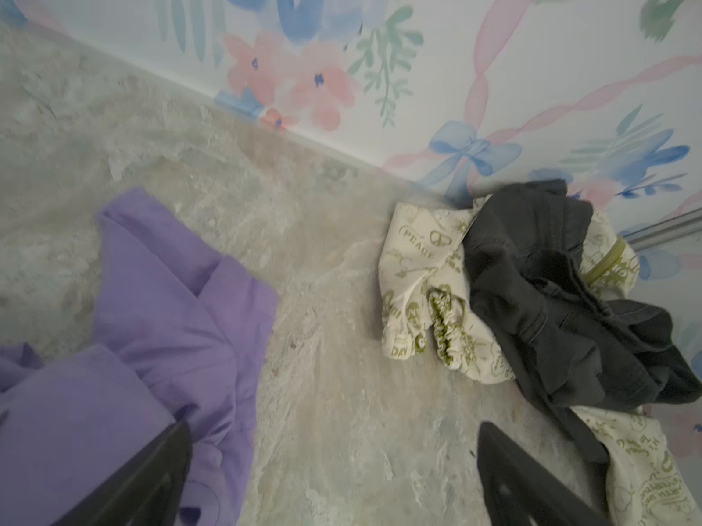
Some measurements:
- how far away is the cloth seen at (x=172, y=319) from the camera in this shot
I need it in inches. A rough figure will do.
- It's roughly 8 in from the lens.
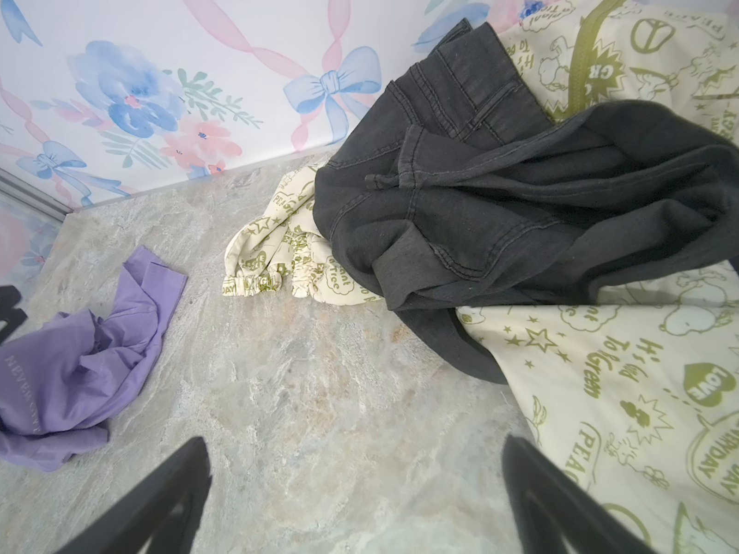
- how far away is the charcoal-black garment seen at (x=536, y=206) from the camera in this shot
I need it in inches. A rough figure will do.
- It's roughly 11 in from the lens.
